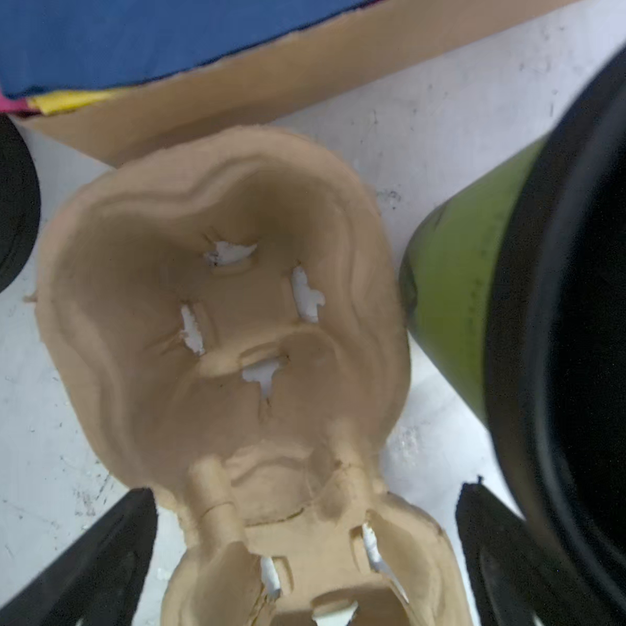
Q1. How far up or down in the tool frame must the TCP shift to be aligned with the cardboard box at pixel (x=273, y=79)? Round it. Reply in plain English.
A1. Move the gripper 4 inches up.

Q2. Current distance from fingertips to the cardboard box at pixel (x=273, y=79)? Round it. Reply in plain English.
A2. About 5 inches.

